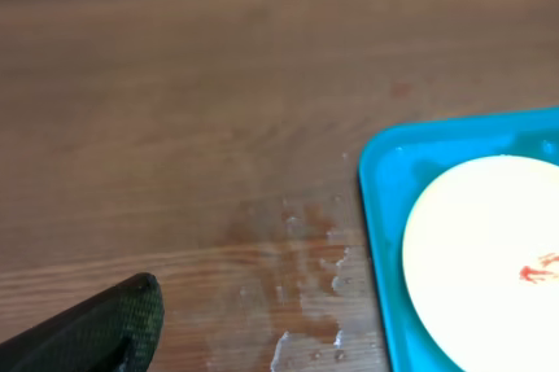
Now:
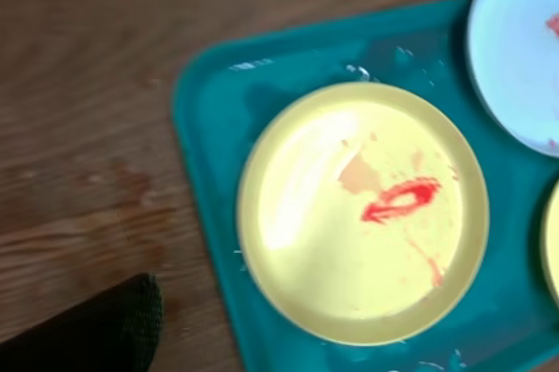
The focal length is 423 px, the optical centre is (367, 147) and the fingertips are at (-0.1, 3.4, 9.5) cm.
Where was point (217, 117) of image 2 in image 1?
[389, 179]
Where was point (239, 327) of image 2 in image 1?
[395, 363]
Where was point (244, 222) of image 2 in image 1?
[406, 262]
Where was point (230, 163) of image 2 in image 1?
[396, 216]
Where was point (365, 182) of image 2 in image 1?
[519, 244]
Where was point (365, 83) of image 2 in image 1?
[515, 157]
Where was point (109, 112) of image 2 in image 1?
[312, 171]
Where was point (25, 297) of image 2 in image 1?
[229, 295]
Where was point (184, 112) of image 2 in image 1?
[366, 173]
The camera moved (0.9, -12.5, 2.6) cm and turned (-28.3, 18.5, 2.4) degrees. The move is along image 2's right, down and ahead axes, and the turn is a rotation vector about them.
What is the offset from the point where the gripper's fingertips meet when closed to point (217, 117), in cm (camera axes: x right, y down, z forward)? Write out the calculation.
Same point in image 1: (389, 179)
Lens distortion: small
With the camera's turn undone = (389, 179) rotated by (28.3, -18.5, -2.4) degrees = (238, -44)
Shift in y = -44 − 117 = -161 px
Pixels from centre = -44 − 147 = -191 px
Depth = (focal length × move down − pixels from centre × move ahead) ÷ shift = (423 × (-12.5) − (-191) × 2.6) ÷ (-161) = (-5287.5 − (-496.6)) ÷ (-161) = -4790.9 ÷ (-161) = 29.8 cm
Right of the camera = (x − centre x) × depth ÷ focal length = (217 − 367) × 29.8 ÷ 423 = -10.6 cm
Down from the camera = (y − centre y) × depth ÷ focal length = (117 − 147) × 29.8 ÷ 423 = -2.1 cm
Offset = (right, down, depth) − fingertips = (-10.6, -2.1, 29.8) − (-0.1, 3.4, 9.5) = (-10.5, -5.5, 20.3) cm
Between the fingers? no
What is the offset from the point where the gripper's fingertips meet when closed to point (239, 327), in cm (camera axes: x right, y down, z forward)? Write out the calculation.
Same point in image 1: (395, 363)
Lens distortion: small
With the camera's turn undone = (395, 363) rotated by (28.3, -18.5, -2.4) degrees = (262, 140)
Shift in y = 140 − 327 = -187 px
Pixels from centre = 140 − 147 = -7 px
Depth = (focal length × move down − pixels from centre × move ahead) ÷ shift = (423 × (-12.5) − (-7) × 2.6) ÷ (-187) = (-5287.5 − (-18.2)) ÷ (-187) = -5269.3 ÷ (-187) = 28.2 cm
Right of the camera = (x − centre x) × depth ÷ focal length = (239 − 367) × 28.2 ÷ 423 = -8.5 cm
Down from the camera = (y − centre y) × depth ÷ focal length = (327 − 147) × 28.2 ÷ 423 = 12.0 cm
Offset = (right, down, depth) − fingertips = (-8.5, 12.0, 28.2) − (-0.1, 3.4, 9.5) = (-8.4, 8.6, 18.7) cm
Between the fingers? no
